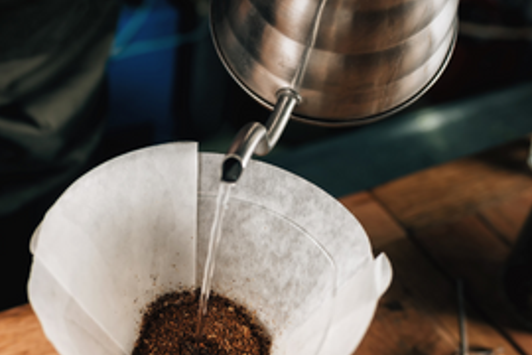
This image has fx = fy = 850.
[request] Estimate the camera's range to the white paper coffee filter. (Unit: cm)
[reply] 38 cm
